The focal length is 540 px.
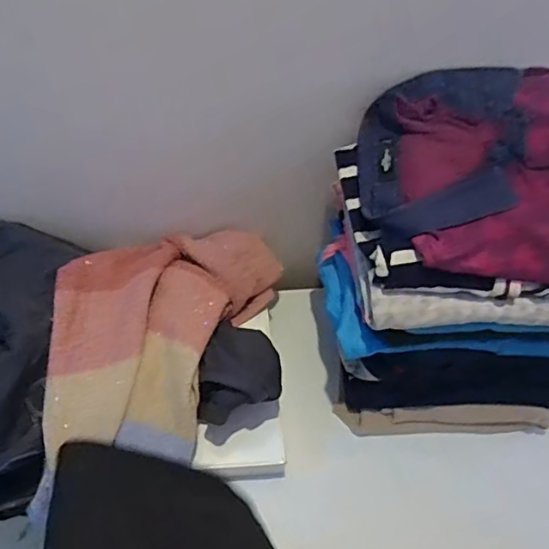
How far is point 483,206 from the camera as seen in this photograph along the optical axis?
60.0 cm

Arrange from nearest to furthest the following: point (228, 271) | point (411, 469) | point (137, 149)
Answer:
1. point (228, 271)
2. point (411, 469)
3. point (137, 149)

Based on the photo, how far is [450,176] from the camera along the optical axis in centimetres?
61.1

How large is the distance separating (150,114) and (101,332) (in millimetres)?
428

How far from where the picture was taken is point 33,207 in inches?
35.24

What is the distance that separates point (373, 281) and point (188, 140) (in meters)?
0.470

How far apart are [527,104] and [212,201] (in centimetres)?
47.9

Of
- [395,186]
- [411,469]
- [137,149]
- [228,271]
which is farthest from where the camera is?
[137,149]

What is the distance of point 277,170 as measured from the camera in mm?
915

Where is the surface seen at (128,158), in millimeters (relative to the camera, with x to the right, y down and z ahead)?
(-248, -181, 919)

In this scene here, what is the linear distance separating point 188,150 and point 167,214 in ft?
0.368

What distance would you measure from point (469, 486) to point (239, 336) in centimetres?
42.4

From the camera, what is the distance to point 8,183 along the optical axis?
2.880 ft

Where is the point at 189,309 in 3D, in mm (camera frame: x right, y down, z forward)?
(-109, 48, 658)

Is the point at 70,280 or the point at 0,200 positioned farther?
the point at 0,200

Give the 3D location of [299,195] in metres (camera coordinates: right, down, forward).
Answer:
(0.032, -0.115, 0.917)

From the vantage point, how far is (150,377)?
0.611 m

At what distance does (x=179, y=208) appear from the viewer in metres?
0.966

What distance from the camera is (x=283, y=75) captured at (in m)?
0.872

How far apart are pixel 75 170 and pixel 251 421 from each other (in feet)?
1.706

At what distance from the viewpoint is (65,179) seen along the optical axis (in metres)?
0.903

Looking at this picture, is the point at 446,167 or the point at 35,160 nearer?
the point at 446,167

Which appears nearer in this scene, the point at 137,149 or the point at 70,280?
the point at 70,280
